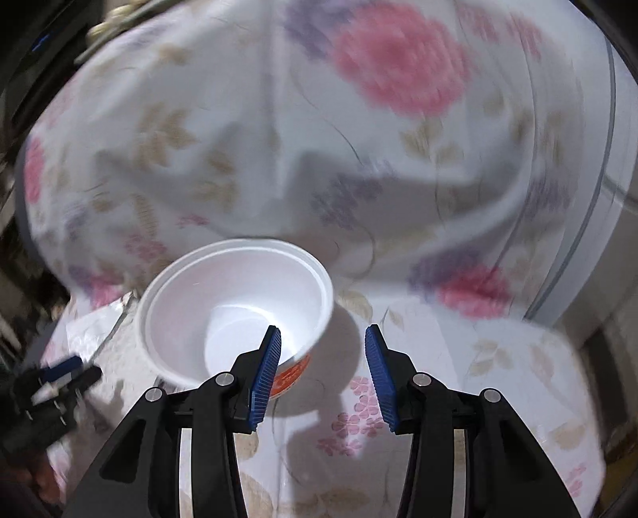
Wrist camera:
Which is further off, the surface at x=183, y=194 or the surface at x=239, y=85? -> It would be the surface at x=183, y=194.
Find the distance between the orange-and-white foam bowl located at x=235, y=302 and the camera. Measure in inches. No need to be exact. -> Close to 8 in.
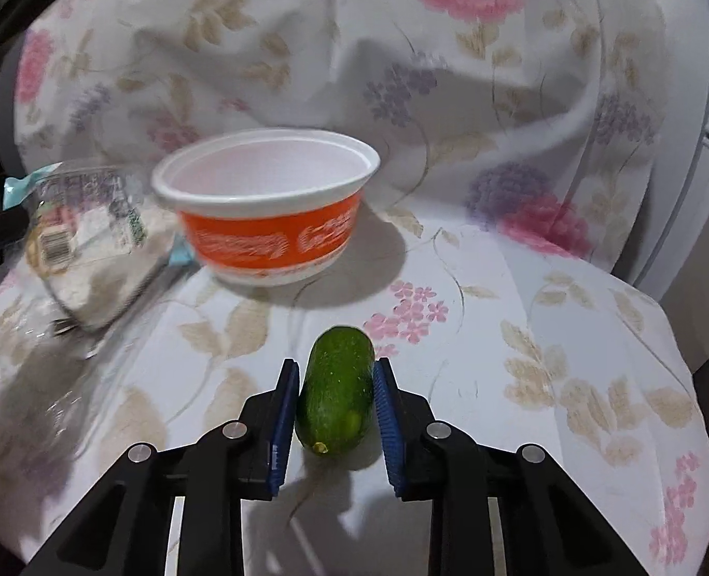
Which is further off, the green cucumber located at x=337, y=398 or the surface at x=406, y=425? -> It would be the green cucumber located at x=337, y=398.
Find the distance between the surface at x=469, y=72 and the camera. Measure in inches. No need to be exact. -> Close to 7 in.
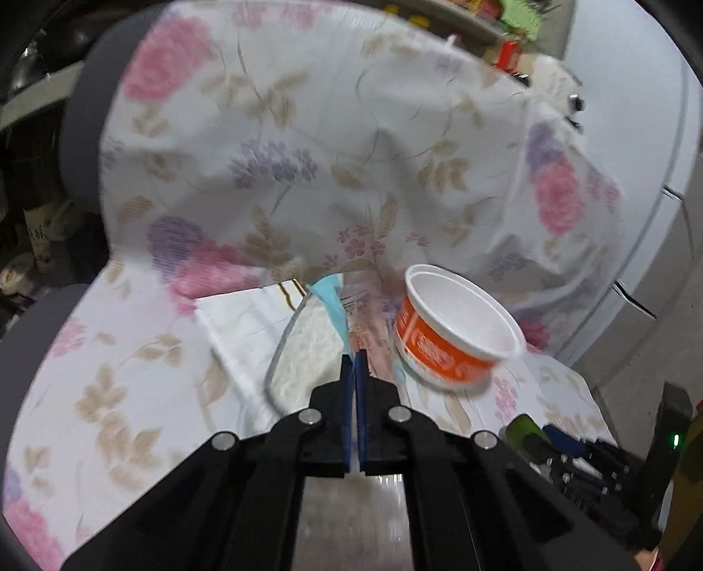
Which is further off, the surface at x=531, y=403 or the surface at x=412, y=131? -> It would be the surface at x=531, y=403.
Find the distance between the surface at x=535, y=213 and the camera. Measure in inches. No need to be exact. -> Close to 11 in.
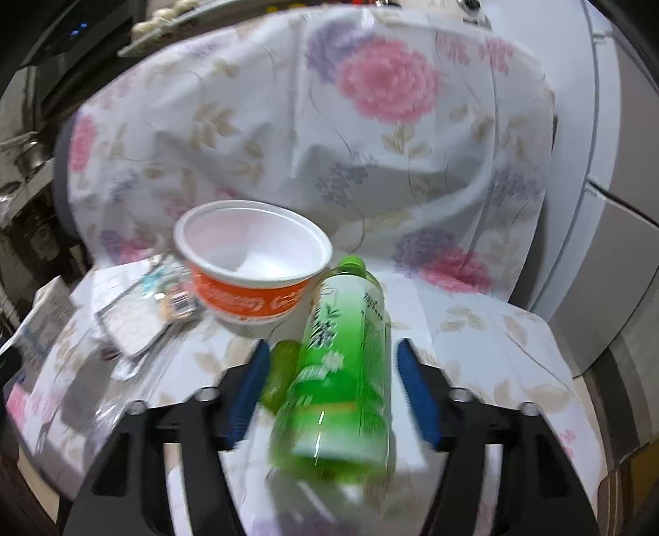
Which is further off, the green bottle located at x=344, y=363 or the floral cloth located at x=371, y=124? -> It would be the floral cloth.
Find the distance between the surface at x=470, y=351 and the camera. Measure in inches. No need to be exact. -> Close to 8 in.
